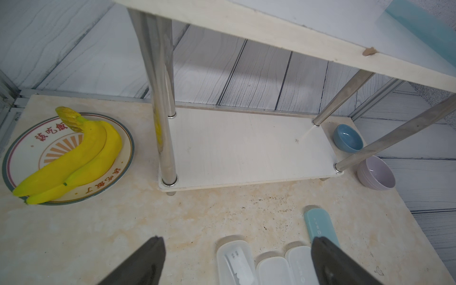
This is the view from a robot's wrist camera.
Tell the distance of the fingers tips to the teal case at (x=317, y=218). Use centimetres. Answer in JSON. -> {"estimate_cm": 41.4}
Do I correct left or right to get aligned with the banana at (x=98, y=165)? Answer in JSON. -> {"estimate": "left"}
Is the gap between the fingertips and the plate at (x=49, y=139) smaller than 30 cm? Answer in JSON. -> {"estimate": false}
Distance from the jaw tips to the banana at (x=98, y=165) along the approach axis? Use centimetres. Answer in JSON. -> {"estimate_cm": 19.0}
